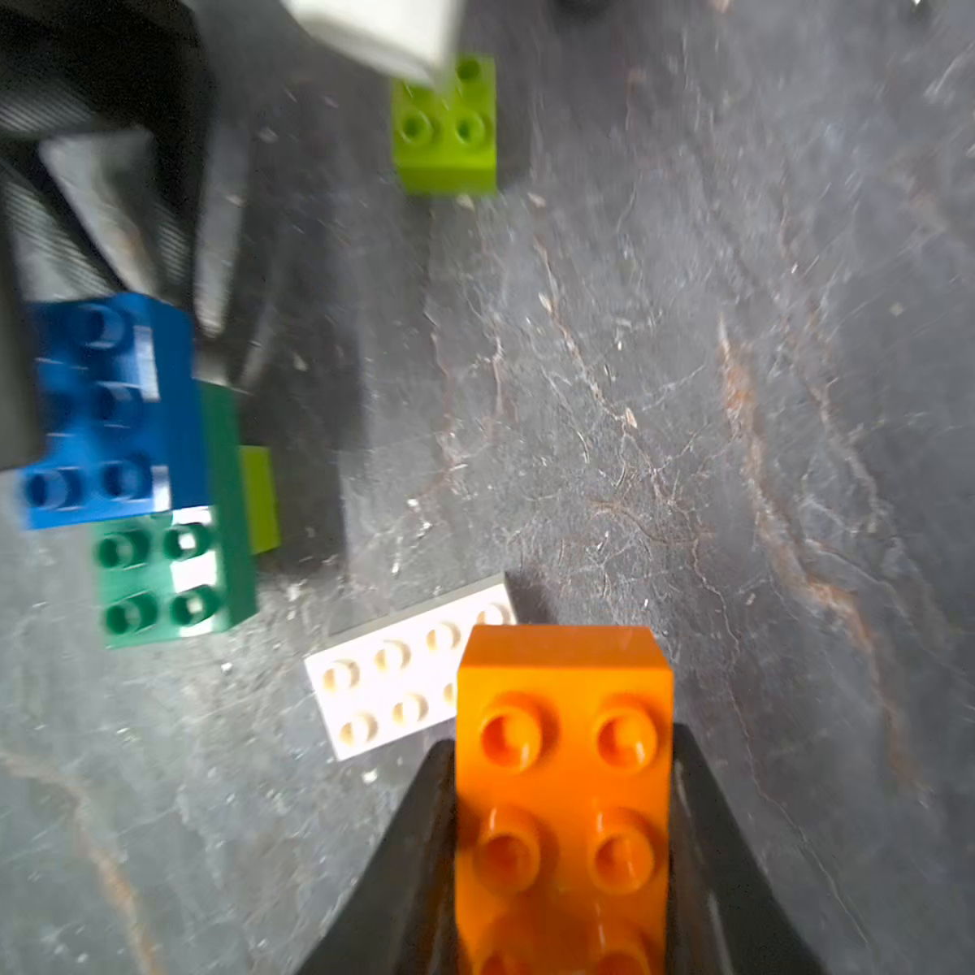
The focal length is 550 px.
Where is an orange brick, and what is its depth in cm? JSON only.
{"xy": [561, 692], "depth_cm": 7.7}
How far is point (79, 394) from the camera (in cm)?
12.4
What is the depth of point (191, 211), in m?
0.159
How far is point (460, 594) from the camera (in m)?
0.178
